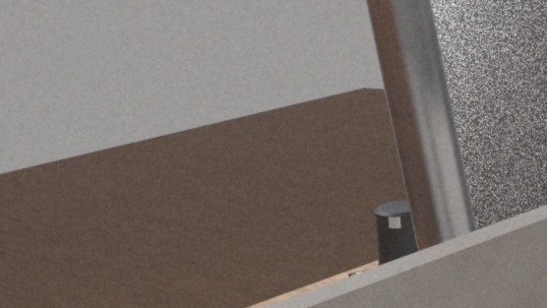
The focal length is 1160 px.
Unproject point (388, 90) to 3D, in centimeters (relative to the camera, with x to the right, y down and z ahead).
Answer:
(11.7, -6.5, 119.7)

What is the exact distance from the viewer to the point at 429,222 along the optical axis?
1.203 meters

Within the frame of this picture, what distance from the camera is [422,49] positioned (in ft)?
3.854

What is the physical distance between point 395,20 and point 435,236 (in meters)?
0.226

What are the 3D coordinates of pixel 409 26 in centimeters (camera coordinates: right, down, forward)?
(13.6, -12.8, 116.9)

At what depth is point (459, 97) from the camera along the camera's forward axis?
1.773 m

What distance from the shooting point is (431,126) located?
1.183 m

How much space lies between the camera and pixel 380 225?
64.33 inches

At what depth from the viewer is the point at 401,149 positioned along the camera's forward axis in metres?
1.204

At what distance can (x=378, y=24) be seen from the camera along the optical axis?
118.3 cm

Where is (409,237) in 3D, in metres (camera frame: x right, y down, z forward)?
(0.189, 0.116, 1.620)

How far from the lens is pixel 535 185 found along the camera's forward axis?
1.696 m

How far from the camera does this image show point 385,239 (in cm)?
163.1
